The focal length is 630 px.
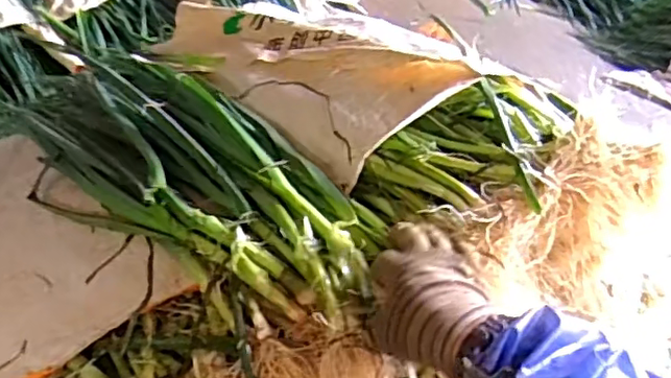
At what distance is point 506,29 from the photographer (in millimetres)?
2285

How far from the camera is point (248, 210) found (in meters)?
0.628

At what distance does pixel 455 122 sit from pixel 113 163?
382 mm

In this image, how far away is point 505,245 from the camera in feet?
1.862

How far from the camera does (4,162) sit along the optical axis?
0.887 metres

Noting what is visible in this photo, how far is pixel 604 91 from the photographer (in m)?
1.901

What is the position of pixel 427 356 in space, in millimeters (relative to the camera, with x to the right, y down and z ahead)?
(68, 123, 465)

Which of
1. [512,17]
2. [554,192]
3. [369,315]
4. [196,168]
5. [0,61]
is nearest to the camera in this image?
[369,315]

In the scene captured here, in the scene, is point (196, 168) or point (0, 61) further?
point (0, 61)

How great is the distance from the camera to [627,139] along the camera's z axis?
178.9 cm

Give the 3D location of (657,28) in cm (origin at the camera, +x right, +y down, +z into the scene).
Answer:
(110.2, -54.7, 214.8)

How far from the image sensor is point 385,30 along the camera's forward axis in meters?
0.873

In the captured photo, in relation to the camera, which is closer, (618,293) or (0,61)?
(618,293)

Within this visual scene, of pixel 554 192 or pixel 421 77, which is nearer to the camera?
pixel 554 192

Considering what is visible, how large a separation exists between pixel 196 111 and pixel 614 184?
1.492 feet

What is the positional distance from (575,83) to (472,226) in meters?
1.545

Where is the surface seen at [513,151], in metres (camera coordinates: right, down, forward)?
(0.173, -0.036, 0.612)

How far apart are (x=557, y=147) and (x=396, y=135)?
16.3 cm

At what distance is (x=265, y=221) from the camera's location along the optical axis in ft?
2.028

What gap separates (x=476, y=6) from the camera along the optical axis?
2383 mm

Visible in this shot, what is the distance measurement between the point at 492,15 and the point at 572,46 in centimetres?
32.1

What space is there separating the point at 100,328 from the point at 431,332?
12.72 inches

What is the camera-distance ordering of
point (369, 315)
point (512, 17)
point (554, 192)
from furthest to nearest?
point (512, 17) → point (554, 192) → point (369, 315)
